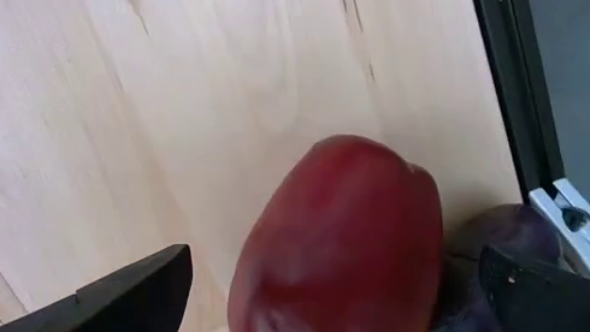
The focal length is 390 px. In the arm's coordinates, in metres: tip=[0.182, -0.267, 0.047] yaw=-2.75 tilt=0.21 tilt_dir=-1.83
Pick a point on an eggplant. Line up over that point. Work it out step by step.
Eggplant: at (514, 237)
Spot straight below the gripper: (336, 258)
Offset right in the image ≈ 0.076 m
Offset up in the image ≈ -0.004 m
Image right, in the arm's axes = (cos(yaw), sin(yaw)) = (cos(-2.75), sin(-2.75)) = (-0.924, -0.382)
Image up, in the arm's axes = (-sin(yaw), cos(yaw)) = (0.382, -0.924)
Move = offset right × image right + offset up × image up = 0.076 × (-0.924, -0.382) + (-0.004) × (0.382, -0.924) = (-0.072, -0.025) m
Goal = tip + move = (0.182, -0.267) + (-0.072, -0.025) = (0.110, -0.292) m
Distance to move = √((-0.072)² + (-0.025)²) = 0.076 m
Lined up before the move (within 0.02 m)? 0.076 ≥ 0.02, so no
